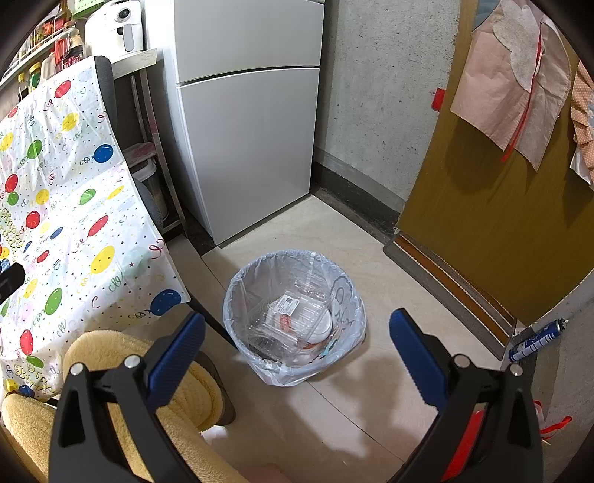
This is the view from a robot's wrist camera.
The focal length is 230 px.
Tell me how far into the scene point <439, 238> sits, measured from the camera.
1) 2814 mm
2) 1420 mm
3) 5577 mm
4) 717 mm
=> 4) 717 mm
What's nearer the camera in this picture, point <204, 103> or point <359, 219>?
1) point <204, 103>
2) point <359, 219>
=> 1) point <204, 103>
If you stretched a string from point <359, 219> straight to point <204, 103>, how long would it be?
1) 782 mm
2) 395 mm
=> 1) 782 mm
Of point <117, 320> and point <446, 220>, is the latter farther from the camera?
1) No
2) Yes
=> 2) Yes
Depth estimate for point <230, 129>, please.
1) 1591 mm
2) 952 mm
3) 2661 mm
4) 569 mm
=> 4) 569 mm
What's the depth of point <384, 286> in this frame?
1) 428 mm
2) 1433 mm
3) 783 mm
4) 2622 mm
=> 3) 783 mm
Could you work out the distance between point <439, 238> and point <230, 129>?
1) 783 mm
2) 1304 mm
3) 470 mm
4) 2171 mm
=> 1) 783 mm
